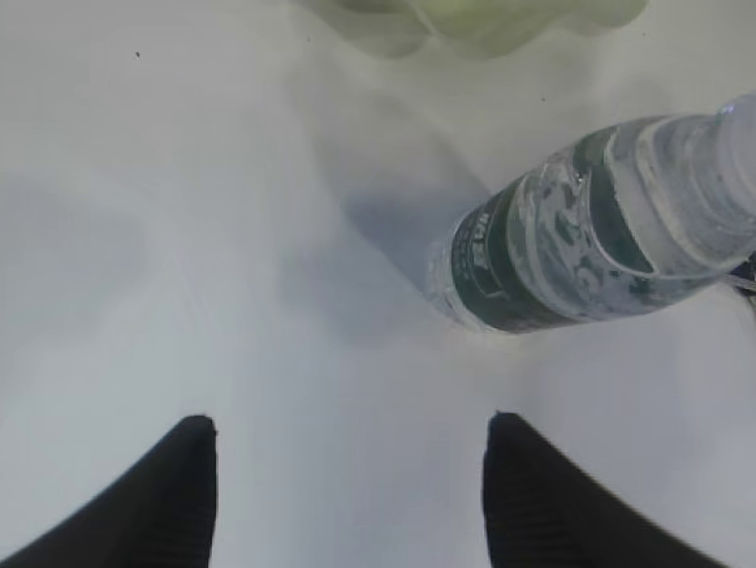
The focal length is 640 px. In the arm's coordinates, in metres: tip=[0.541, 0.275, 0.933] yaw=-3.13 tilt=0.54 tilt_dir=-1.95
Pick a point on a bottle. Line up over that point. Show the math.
Bottle: at (635, 215)
Where the gripper would land: (265, 410)
Gap right in the image ≈ 0.083 m
Gap up in the image ≈ 0.058 m
Image right, in the arm's axes = (cos(yaw), sin(yaw)) = (cos(-3.13), sin(-3.13)) = (-1.000, -0.012)
Image up, in the arm's axes = (-sin(yaw), cos(yaw)) = (0.012, -1.000)
Move = gap right × image right + gap up × image up = 0.083 × (-1.000, -0.012) + 0.058 × (0.012, -1.000) = (-0.082, -0.059) m
Target = tip + move = (0.541, 0.275) + (-0.082, -0.059) = (0.459, 0.216) m
Distance to move = √((-0.082)² + (-0.059)²) = 0.101 m
Already lined up (within 0.02 m)? 0.101 ≥ 0.02, so no
